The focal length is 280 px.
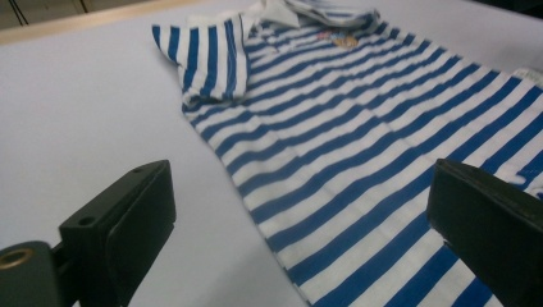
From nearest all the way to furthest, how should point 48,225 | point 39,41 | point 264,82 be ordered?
point 48,225 < point 264,82 < point 39,41

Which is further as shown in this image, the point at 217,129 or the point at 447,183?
the point at 217,129

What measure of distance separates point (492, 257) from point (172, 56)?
262 mm

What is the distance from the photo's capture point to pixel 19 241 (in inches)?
5.78

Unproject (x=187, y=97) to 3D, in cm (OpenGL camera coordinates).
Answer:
(-6.7, 4.4, -22.0)

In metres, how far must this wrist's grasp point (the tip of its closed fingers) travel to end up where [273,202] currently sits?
0.057

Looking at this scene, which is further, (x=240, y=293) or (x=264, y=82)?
(x=264, y=82)

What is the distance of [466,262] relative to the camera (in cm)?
7.7

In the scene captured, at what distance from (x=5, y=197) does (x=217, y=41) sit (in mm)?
201

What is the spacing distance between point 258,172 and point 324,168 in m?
0.044

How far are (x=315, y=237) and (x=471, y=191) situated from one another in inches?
3.58

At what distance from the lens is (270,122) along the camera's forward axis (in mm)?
214

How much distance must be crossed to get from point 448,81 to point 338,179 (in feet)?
0.576

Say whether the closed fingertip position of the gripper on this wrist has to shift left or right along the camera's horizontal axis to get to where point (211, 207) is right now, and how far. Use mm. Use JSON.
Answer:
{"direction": "left", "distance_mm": 45}

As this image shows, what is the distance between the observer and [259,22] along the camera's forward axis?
30.8cm

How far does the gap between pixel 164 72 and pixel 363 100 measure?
0.184 m

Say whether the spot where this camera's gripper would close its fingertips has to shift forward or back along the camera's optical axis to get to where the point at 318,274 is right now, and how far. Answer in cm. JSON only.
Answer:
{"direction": "forward", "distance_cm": 2.5}

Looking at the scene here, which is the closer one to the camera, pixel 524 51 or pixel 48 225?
pixel 48 225

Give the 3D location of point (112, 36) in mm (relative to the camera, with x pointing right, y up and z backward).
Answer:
(-177, 130, -306)

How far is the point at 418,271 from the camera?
141mm

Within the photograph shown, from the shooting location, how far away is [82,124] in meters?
0.209

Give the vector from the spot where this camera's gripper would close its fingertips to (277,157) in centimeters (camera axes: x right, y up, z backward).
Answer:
(-0.6, 0.4, -7.5)

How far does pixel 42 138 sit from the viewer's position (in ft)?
0.648

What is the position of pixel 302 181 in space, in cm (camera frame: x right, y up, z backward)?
(2.0, -1.8, -17.7)

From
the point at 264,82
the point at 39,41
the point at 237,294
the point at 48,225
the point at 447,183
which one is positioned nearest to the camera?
the point at 447,183

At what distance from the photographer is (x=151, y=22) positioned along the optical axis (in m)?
0.335

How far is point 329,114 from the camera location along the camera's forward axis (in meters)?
0.224
